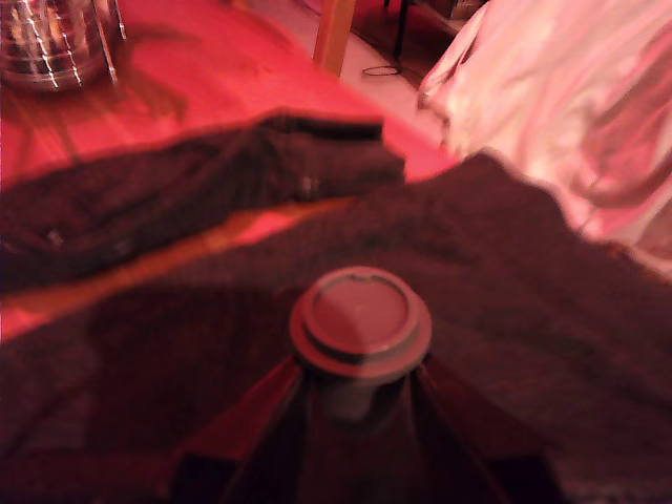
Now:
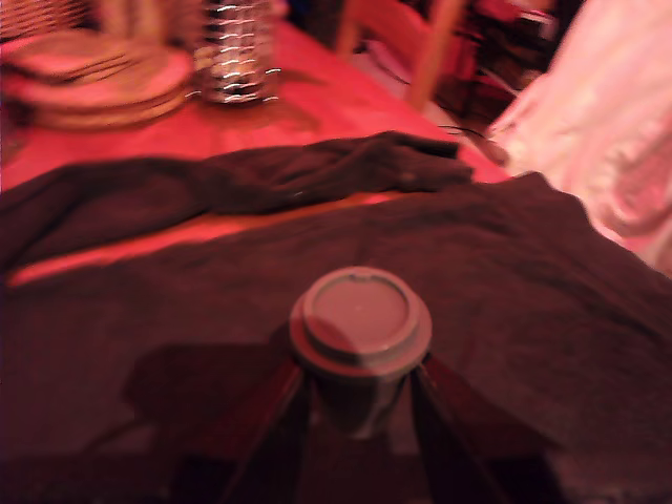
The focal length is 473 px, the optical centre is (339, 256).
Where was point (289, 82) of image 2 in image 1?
[143, 42]
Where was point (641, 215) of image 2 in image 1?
[621, 182]
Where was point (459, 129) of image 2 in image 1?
[394, 69]
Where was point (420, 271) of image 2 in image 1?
hidden
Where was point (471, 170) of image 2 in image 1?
[402, 159]
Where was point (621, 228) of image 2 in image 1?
[594, 200]
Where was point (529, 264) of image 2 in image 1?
[497, 313]
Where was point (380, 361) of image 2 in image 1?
moved
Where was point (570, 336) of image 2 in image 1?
[576, 453]
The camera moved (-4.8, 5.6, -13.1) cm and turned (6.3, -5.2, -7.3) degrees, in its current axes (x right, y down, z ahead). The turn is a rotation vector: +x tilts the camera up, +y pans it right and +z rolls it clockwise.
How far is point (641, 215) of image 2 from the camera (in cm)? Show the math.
Same point in image 1: (621, 182)
Lens distortion: small
Without the rotation = (621, 182) rotated by (-6.3, 5.2, 7.3) degrees = (685, 273)
Shift in y = 273 - 215 = 58 px
Pixels from centre = 273 - 256 = 17 px
Depth = (focal length × move down - pixels from centre × move ahead) / shift = (473 × 5.6 - 17 × (-13.1)) / 58 = (2648.8 - (-222.7)) / 58 = 2871.5 / 58 = 49.5 cm
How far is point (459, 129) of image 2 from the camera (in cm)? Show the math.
Same point in image 1: (394, 69)
Lens distortion: small
Without the rotation = (394, 69) rotated by (-6.3, 5.2, 7.3) degrees = (455, 135)
Shift in y = 135 - 129 = 6 px, too small to triangulate
Estimated depth ≈ 231.3 cm
